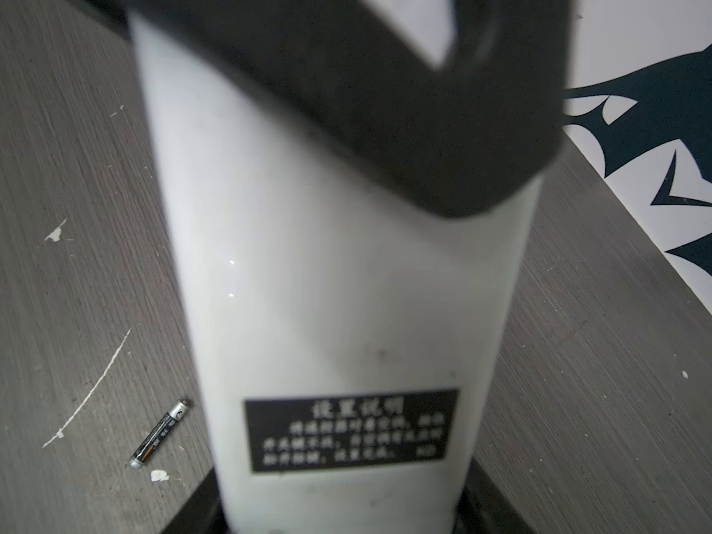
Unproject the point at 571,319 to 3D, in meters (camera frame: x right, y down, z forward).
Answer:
(0.230, 0.053, 0.329)

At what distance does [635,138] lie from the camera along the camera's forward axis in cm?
42.3

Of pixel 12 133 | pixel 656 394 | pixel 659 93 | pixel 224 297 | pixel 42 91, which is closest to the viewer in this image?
pixel 224 297

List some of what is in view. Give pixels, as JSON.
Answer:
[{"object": "remote control", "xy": [342, 286]}]

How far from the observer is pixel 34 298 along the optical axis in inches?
8.26

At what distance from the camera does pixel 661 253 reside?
40.8cm

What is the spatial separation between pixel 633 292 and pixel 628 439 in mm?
161

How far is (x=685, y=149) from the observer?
39.0cm

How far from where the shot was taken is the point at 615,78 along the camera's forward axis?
1.376 feet

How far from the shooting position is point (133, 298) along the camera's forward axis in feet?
0.743

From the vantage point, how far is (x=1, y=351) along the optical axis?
19.4 cm

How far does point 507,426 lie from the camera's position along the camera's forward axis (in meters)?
0.268

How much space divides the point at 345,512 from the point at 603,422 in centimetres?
35.0

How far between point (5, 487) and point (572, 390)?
445 mm

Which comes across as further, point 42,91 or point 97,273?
point 42,91

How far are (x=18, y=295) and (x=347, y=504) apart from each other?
0.947 ft

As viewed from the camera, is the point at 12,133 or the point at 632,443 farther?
the point at 632,443

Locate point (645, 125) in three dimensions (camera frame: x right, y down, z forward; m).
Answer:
(0.379, -0.174, 0.411)
